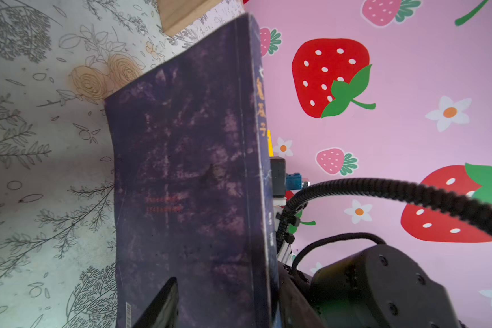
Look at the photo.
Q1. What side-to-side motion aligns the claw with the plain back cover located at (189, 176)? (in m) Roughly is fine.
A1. left: 0.02

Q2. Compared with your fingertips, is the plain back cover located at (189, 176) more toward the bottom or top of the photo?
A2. top

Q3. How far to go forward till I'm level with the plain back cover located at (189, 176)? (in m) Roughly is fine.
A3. 0.04

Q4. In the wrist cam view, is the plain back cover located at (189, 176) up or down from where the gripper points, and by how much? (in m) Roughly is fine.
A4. up: 0.04

